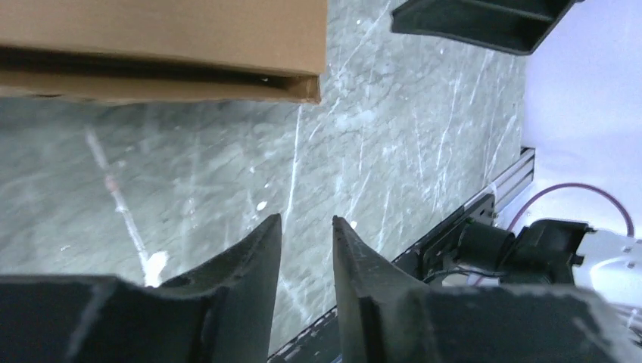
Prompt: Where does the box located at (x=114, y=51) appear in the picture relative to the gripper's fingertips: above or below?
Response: above

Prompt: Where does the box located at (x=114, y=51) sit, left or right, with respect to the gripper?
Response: left

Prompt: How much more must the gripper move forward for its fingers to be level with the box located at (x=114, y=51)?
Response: 29 mm

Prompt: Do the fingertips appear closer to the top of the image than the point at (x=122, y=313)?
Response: yes

